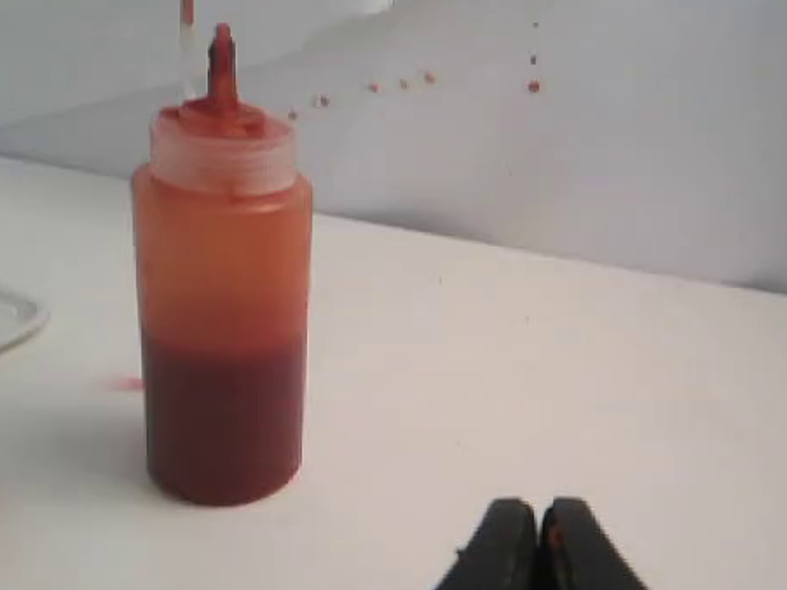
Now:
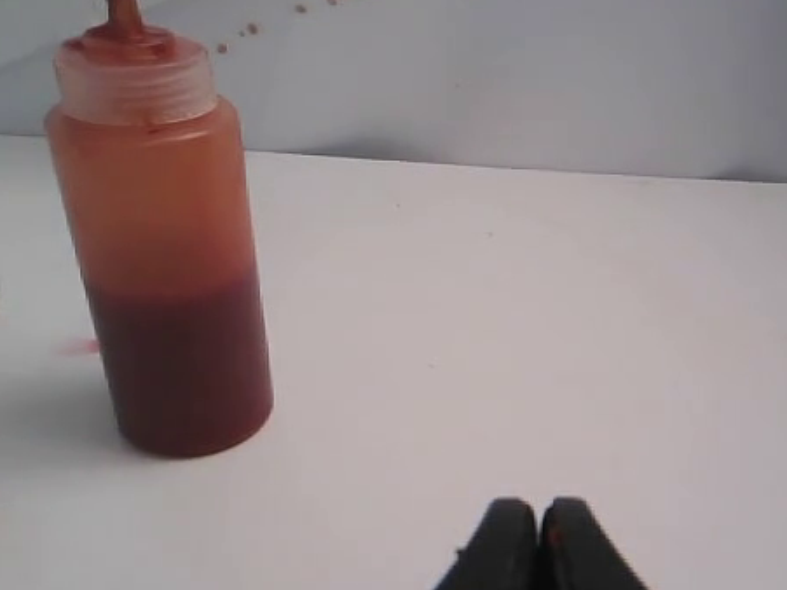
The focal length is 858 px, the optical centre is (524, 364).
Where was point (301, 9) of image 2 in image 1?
[373, 89]
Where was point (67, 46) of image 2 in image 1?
[164, 114]
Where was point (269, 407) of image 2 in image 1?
[296, 466]
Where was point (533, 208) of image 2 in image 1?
[569, 297]
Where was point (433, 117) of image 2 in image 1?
[484, 200]
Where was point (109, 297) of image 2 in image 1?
[165, 346]
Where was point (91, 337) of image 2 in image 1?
[135, 376]
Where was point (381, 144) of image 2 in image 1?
[430, 218]
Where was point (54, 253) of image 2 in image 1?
[109, 290]
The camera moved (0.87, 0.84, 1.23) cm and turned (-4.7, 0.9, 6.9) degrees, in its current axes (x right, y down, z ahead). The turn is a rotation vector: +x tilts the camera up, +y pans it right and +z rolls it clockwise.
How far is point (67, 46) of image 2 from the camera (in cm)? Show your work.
In image 1: (164, 114)
Lens distortion: small
With the camera's turn undone = (164, 114) rotated by (4.7, -0.9, -6.9) degrees = (106, 82)
Parallax in x = 106 - 67 = 39 px
Pixels from centre = 106 - 524 = -418 px
Depth = (focal length * move right - pixels from centre * move ahead) / parallax = (858 * 0.87 - (-418) * 1.23) / 39 = (746.46 - (-514.14)) / 39 = 1260.6 / 39 = 32.3 cm
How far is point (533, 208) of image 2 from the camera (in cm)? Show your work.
In image 1: (569, 297)
Lens distortion: small
With the camera's turn undone = (569, 297) rotated by (4.7, -0.9, -6.9) degrees = (543, 222)
Parallax in y = 222 - 208 = 14 px
Pixels from centre = 222 - 364 = -142 px
Depth = (focal length * move down - pixels from centre * move ahead) / parallax = (858 * 0.84 - (-142) * 1.23) / 14 = (720.72 - (-174.66)) / 14 = 895.38 / 14 = 64.0 cm
